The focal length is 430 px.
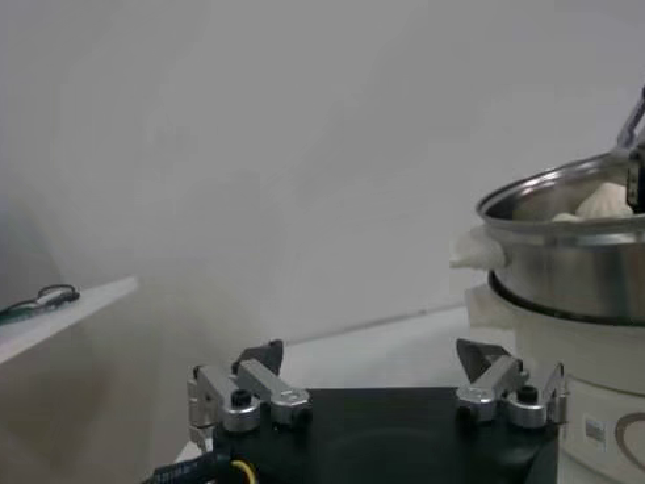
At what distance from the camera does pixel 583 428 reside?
1.025ft

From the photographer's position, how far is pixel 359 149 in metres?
0.704

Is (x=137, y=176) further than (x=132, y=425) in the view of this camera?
No

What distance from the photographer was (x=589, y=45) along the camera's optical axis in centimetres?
62.3

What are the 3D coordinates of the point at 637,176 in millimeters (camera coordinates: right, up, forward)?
(216, 45, 281)

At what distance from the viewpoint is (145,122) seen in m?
0.744

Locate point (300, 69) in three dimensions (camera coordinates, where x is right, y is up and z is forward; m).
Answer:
(-0.035, 0.274, 0.690)

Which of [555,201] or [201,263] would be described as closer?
[555,201]

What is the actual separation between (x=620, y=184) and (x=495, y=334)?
0.261m

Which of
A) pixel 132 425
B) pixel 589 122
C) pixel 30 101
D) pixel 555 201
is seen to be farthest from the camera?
pixel 132 425

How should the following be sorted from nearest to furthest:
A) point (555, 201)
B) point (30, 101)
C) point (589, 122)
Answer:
point (555, 201) → point (589, 122) → point (30, 101)

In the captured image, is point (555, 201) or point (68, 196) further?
point (68, 196)

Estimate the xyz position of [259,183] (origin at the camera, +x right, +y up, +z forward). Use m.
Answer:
(-0.106, 0.099, 0.740)

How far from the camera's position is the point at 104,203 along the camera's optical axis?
0.785m

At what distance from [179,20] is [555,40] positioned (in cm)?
58.4

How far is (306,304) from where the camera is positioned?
77.6cm

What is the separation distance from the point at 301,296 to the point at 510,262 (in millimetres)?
486

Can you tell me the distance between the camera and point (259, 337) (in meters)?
0.803

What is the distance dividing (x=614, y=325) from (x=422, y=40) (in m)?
0.533

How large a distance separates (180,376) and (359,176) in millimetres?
514

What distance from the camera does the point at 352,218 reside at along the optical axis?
73.2cm

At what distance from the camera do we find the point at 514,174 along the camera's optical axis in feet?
2.229

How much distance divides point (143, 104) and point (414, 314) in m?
0.581
